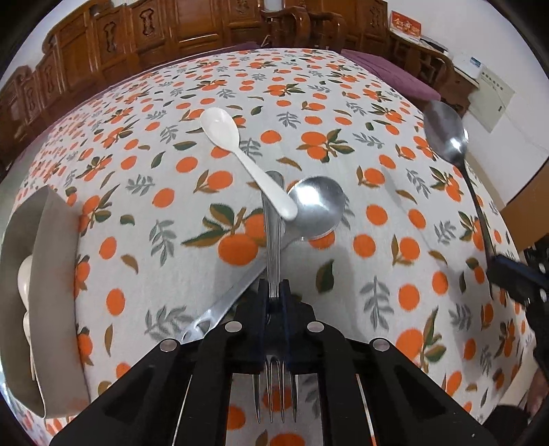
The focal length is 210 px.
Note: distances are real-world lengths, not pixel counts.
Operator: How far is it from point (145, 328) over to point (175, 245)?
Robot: 6.5 cm
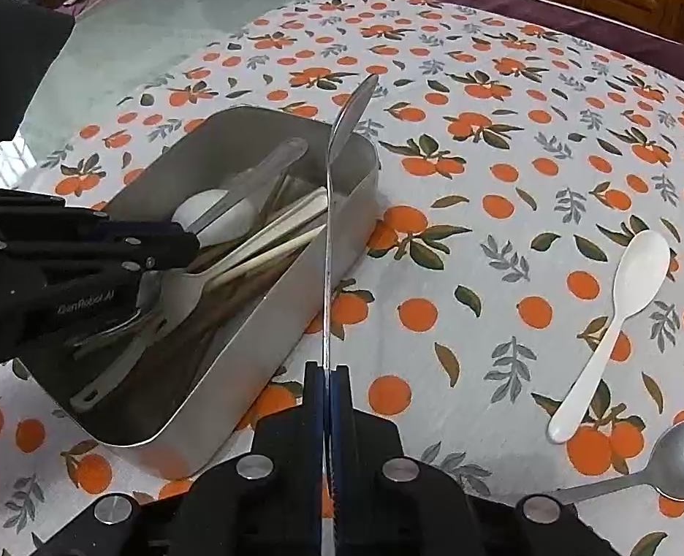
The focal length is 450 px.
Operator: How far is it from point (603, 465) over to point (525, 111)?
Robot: 30.2 cm
